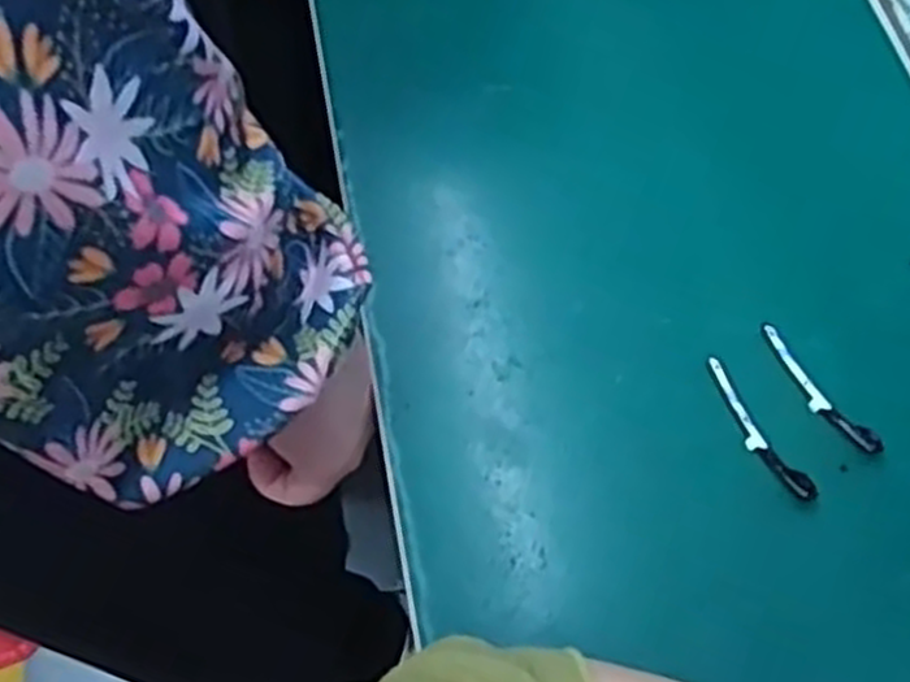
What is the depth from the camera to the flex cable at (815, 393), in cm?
42.8
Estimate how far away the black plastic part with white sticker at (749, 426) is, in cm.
41.6
